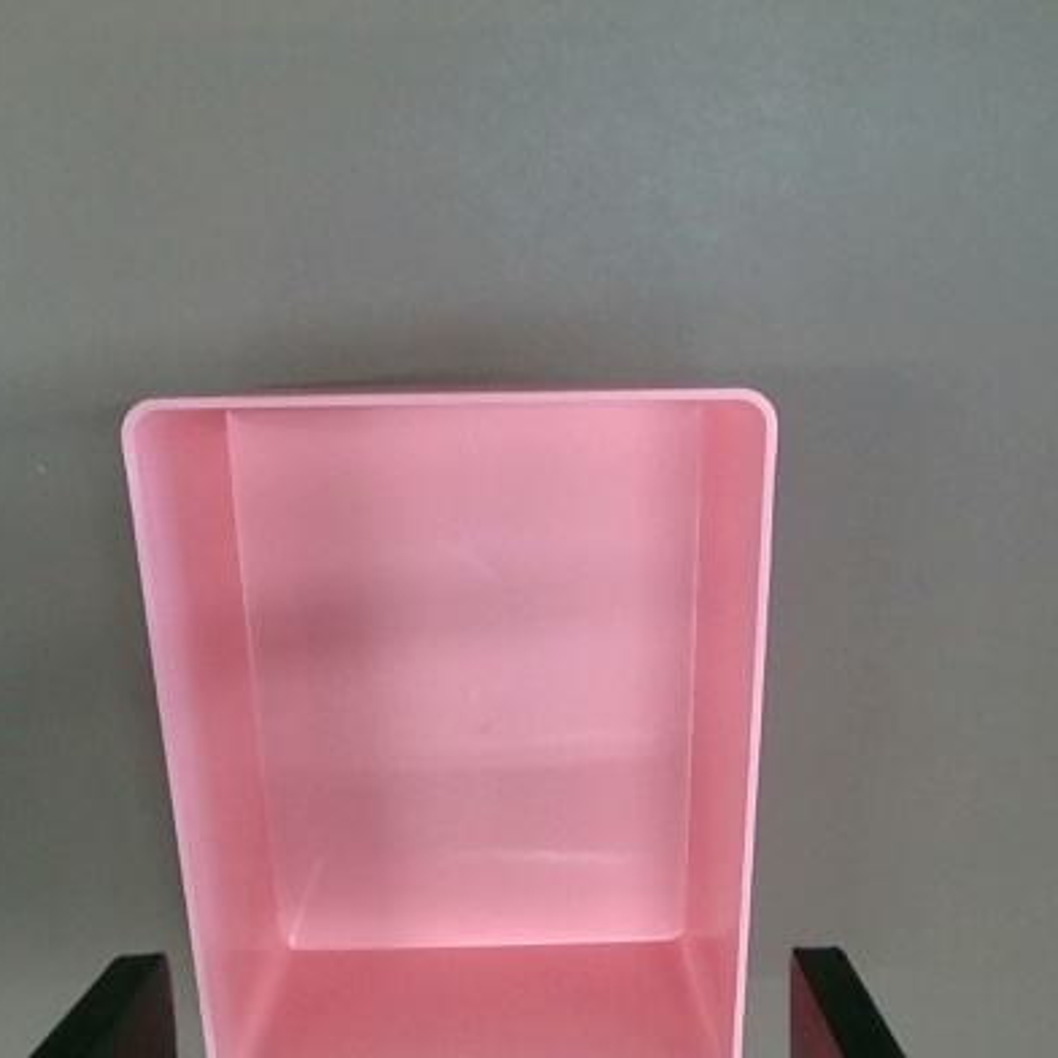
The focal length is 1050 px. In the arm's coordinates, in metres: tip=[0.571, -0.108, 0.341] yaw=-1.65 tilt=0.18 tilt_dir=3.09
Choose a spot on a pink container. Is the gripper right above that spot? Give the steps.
Pink container: at (457, 624)
Spot straight below the gripper: (516, 503)
Offset right in the image ≈ -0.029 m
Offset up in the image ≈ -0.061 m
Image right, in the arm's axes = (cos(yaw), sin(yaw)) = (cos(-1.65), sin(-1.65)) = (-0.079, -0.997)
Image up, in the arm's axes = (-sin(yaw), cos(yaw)) = (0.997, -0.079)
Move = offset right × image right + offset up × image up = -0.029 × (-0.079, -0.997) + (-0.061) × (0.997, -0.079) = (-0.059, 0.034) m
Goal = tip + move = (0.571, -0.108) + (-0.059, 0.034) = (0.512, -0.074) m
Length of the move = √((-0.059)² + 0.034²) = 0.068 m
Lined up (within 0.02 m)? 0.068 ≥ 0.02, so no
